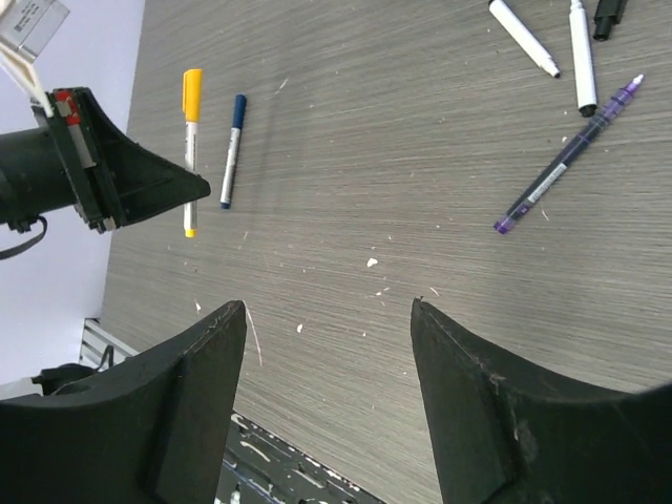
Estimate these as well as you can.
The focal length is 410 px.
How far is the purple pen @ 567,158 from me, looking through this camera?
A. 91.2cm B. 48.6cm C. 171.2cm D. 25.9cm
D
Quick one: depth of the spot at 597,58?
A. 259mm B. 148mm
A
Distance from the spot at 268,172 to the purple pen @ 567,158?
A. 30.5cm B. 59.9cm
A
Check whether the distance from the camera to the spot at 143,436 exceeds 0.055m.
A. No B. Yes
B
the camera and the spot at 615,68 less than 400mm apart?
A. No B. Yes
B
